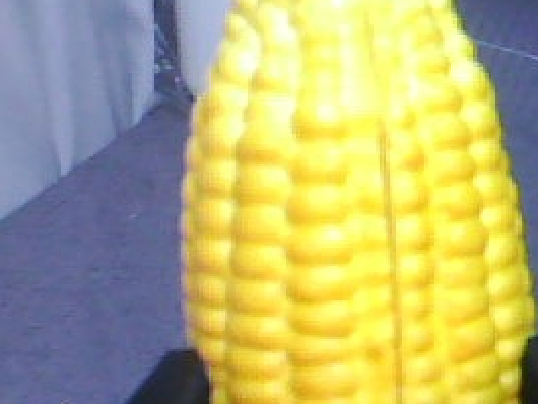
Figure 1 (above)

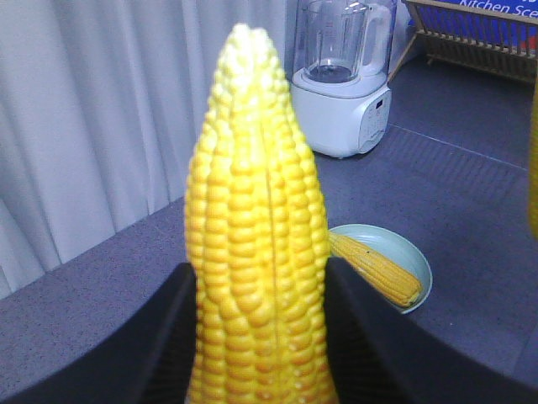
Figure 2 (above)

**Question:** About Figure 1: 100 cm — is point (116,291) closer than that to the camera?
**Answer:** yes

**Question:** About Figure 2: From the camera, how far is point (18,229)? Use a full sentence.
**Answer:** The picture puts point (18,229) at a depth of 60.7 cm.

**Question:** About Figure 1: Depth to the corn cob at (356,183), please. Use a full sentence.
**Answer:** The scene depth at the corn cob at (356,183) is 10.5 cm.

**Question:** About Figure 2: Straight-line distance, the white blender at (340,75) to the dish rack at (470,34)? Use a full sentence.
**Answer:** Between the white blender at (340,75) and the dish rack at (470,34), the distance is 55.6 cm.

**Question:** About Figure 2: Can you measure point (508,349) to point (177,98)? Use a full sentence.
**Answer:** distance from point (508,349) to point (177,98) is roughly 63.1 cm

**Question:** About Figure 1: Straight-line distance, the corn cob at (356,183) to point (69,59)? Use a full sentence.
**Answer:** The distance of the corn cob at (356,183) from point (69,59) is about 74.6 cm.

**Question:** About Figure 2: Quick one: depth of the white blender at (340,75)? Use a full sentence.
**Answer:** The white blender at (340,75) sits 91.3 cm from the camera.

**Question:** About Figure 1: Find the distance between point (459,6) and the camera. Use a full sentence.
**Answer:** The range from the camera to point (459,6) is 108.9 cm.

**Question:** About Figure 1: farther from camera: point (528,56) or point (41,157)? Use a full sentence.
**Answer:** From the camera's viewpoint, the farther of point (528,56) and point (41,157) is point (528,56).

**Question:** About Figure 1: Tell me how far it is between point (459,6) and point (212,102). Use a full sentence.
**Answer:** Measured in 3D, the distance from point (459,6) to point (212,102) is 102.1 cm.

